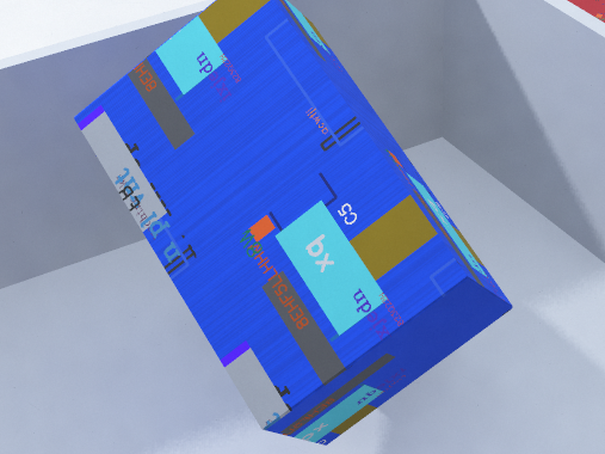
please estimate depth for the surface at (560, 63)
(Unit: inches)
29.7 inches

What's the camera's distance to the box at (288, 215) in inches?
23.9 inches

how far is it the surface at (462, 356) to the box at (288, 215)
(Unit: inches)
5.9 inches

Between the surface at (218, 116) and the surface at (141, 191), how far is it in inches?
1.7 inches

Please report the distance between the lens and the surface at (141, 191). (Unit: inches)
25.0 inches

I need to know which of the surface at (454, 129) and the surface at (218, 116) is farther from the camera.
the surface at (454, 129)

